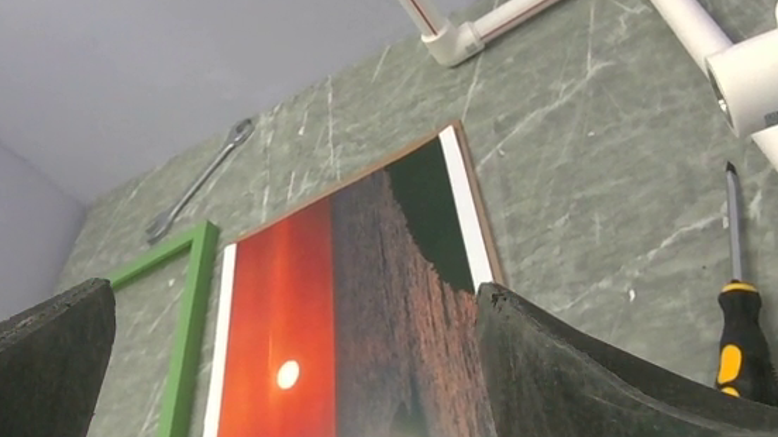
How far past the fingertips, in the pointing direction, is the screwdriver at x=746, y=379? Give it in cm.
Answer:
About 5.4 centimeters
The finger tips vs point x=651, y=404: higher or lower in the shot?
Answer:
Higher
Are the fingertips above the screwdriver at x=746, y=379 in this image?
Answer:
Yes
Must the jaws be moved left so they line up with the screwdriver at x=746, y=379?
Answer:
No
